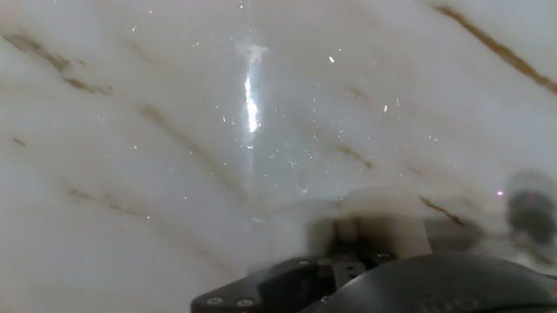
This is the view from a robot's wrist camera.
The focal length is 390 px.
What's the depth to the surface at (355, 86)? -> 22.4 centimeters.
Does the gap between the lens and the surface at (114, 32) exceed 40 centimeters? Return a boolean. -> False
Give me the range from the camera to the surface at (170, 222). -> 22.4 centimeters.
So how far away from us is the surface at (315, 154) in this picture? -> 22.4 centimeters.
